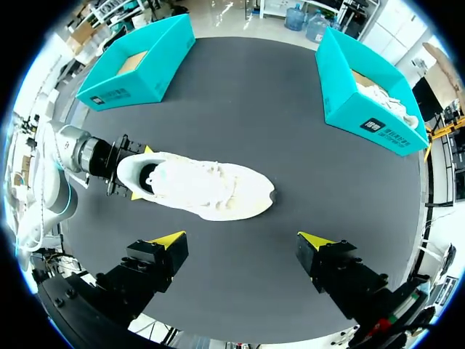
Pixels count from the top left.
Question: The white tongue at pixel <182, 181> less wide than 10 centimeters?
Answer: Yes.

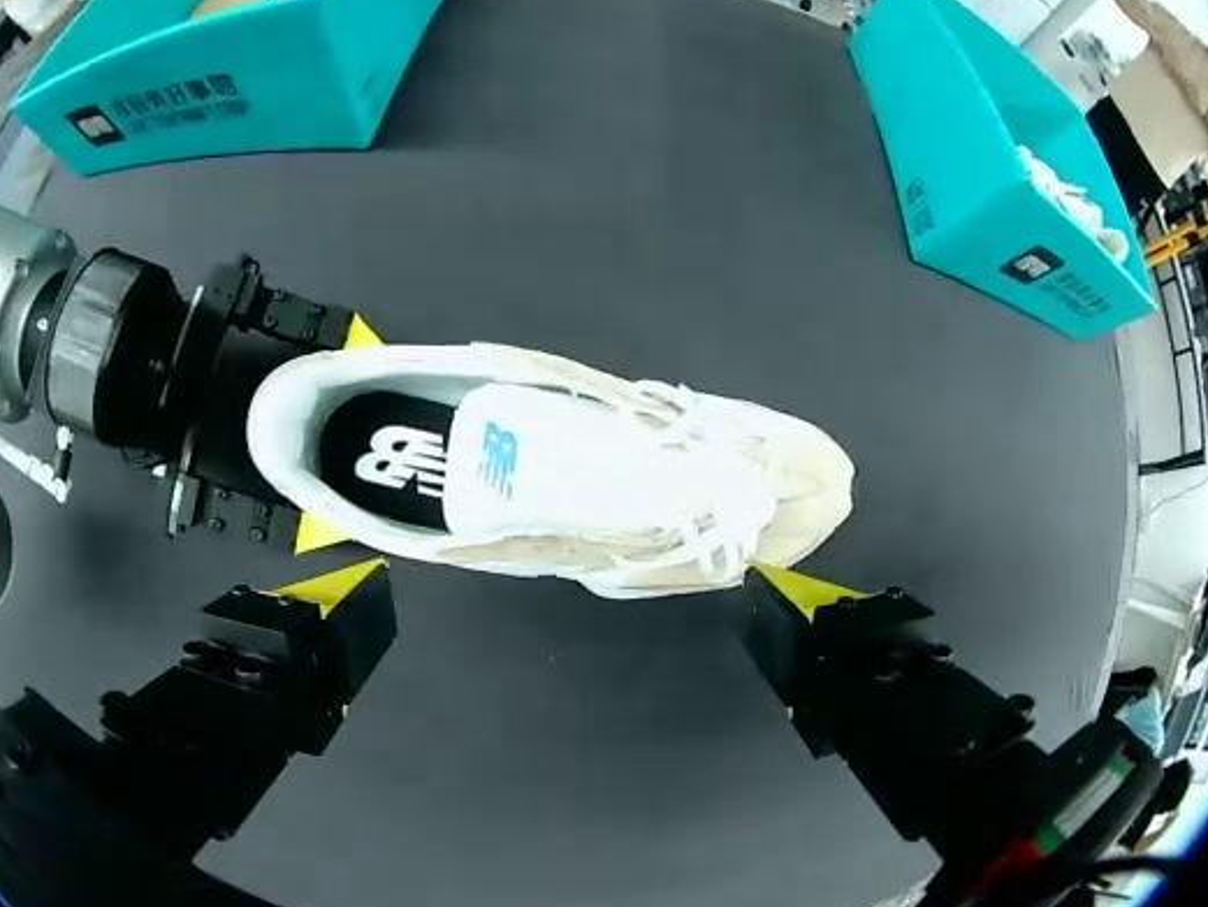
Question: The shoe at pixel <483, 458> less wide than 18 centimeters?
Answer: Yes.

